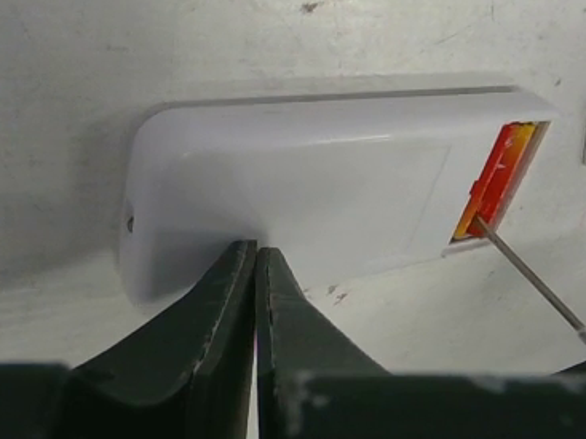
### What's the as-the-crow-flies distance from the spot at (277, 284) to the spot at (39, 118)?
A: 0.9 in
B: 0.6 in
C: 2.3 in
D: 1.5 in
C

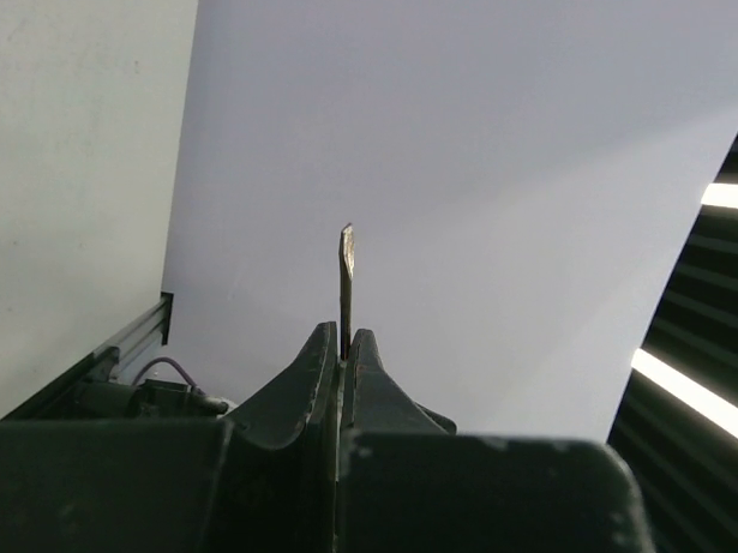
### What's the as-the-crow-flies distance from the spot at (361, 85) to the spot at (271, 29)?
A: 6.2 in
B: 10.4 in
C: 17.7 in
A

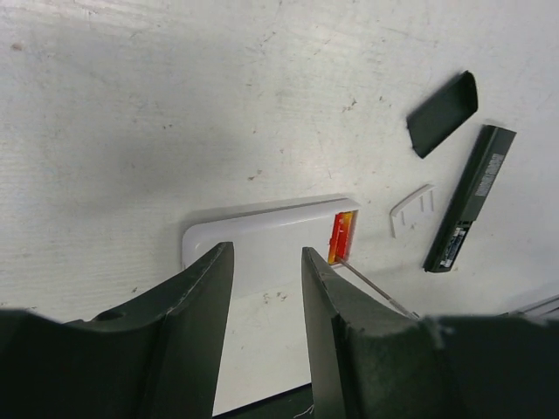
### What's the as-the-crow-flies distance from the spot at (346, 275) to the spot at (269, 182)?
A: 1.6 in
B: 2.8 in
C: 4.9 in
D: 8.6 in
C

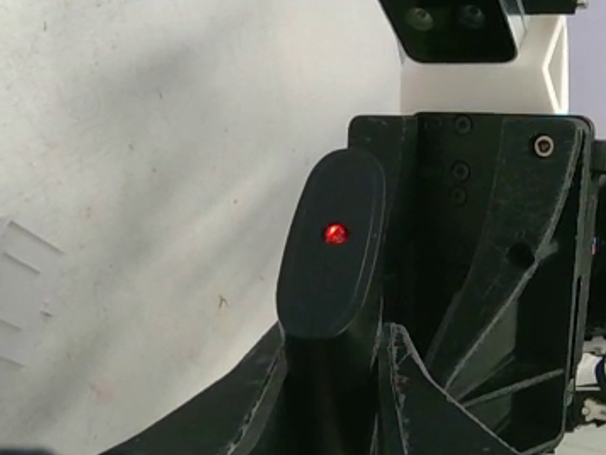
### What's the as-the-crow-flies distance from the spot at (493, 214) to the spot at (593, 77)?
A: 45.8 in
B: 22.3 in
B

